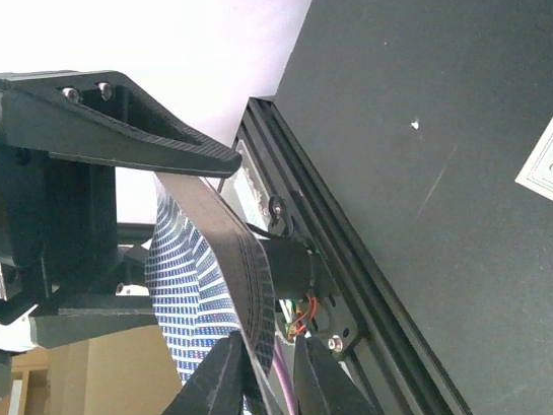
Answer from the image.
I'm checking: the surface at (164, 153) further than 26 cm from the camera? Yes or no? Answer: no
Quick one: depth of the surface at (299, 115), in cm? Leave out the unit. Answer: 48.6
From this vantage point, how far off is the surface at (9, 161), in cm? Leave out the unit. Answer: 13.7
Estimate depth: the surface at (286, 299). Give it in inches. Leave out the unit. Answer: 16.3
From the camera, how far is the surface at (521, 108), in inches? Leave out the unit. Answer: 9.6
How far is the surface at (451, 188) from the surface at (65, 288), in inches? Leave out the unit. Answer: 9.9
